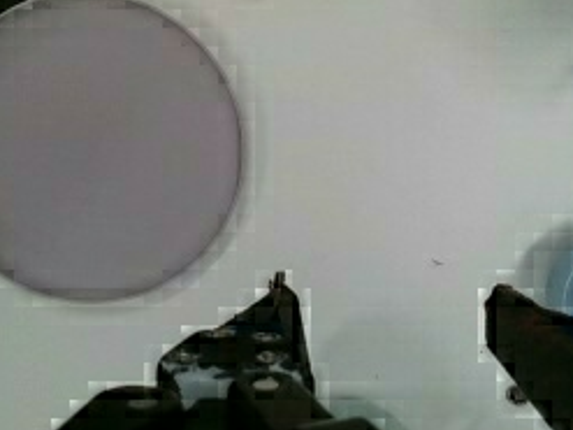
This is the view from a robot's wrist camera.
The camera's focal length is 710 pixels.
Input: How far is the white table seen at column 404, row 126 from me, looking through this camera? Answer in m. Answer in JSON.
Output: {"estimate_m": 0.538}
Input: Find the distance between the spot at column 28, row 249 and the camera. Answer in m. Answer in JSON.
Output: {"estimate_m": 0.498}
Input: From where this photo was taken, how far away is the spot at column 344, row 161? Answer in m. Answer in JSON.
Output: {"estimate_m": 0.533}
